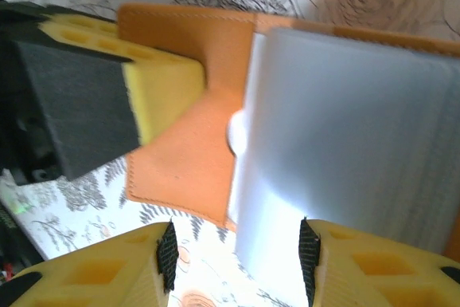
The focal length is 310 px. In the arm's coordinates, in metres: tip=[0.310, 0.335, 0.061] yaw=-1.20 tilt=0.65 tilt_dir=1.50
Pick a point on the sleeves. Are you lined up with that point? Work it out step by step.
Sleeves: pixel (360, 141)
Spot straight below the gripper: (276, 203)
Offset right in the image ~ 0.029 m
Offset up in the image ~ 0.027 m
Image right, in the arm's axes = (cos(yaw), sin(yaw)) = (cos(-1.20), sin(-1.20)) = (0.362, -0.932)
Image up, in the arm's axes = (-sin(yaw), cos(yaw)) = (0.932, 0.362)
Move = offset right * image right + offset up * image up = 0.029 * (0.362, -0.932) + 0.027 * (0.932, 0.362) = (0.036, -0.017) m
Goal = tip + move = (0.310, 0.335) + (0.036, -0.017) = (0.346, 0.318) m
Distance to move = sqrt(0.036**2 + (-0.017)**2) = 0.040 m
Lined up (within 0.02 m)? 0.040 >= 0.02, so no
